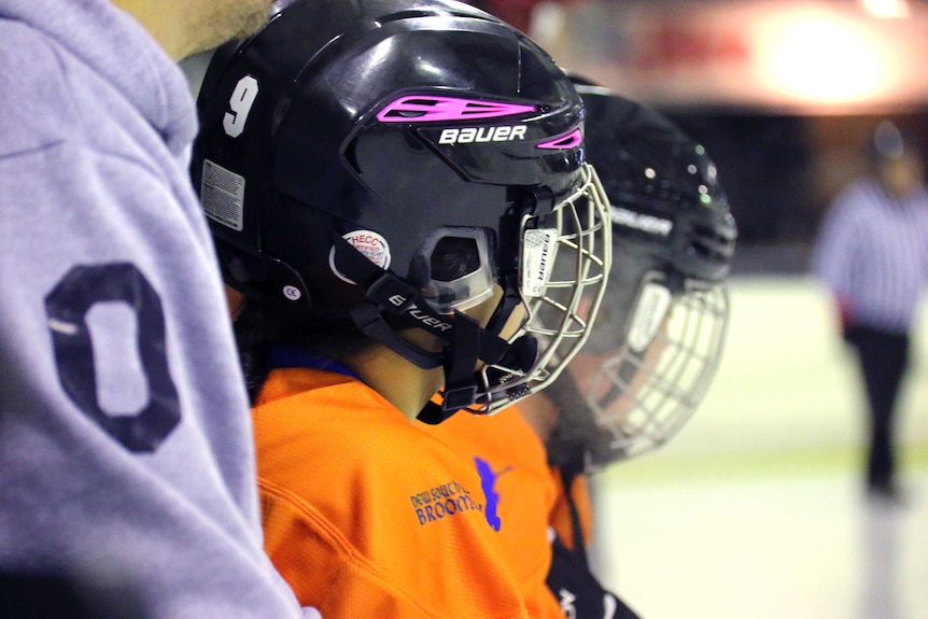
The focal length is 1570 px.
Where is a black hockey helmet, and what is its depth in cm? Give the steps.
Position in the image: (647, 286)
Edge pixels: (631, 454), (666, 118)
Span in pixels = √((666 − 631)² + (454 − 118)²) = 338 px
Actual span ≈ 30.0 cm
Depth = focal length × actual span / span in pixels = 1570 × 30.0 / 338 = 139.3 cm
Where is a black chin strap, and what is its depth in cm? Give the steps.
Position in the image: (425, 320)
Edge pixels: (333, 242), (479, 395)
Span in pixels = √((479 − 333)² + (395 − 242)²) = 211 px
Actual span ≈ 14.4 cm
Depth = focal length × actual span / span in pixels = 1570 × 14.4 / 211 = 107.1 cm
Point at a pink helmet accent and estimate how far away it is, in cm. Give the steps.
Position in the image: (446, 109)
Edge pixels: (377, 114), (536, 108)
Span in pixels = √((536 − 377)² + (114 − 108)²) = 159 px
Actual span ≈ 10.4 cm
Depth = focal length × actual span / span in pixels = 1570 × 10.4 / 159 = 102.7 cm
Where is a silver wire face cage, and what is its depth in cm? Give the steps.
Position in the image: (559, 295)
Edge pixels: (496, 411), (598, 177)
Span in pixels = √((598 − 496)² + (411 − 177)²) = 255 px
Actual span ≈ 18.6 cm
Depth = focal length × actual span / span in pixels = 1570 × 18.6 / 255 = 114.5 cm
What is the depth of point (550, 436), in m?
1.413
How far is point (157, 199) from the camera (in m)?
0.756
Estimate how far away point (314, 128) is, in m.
1.018
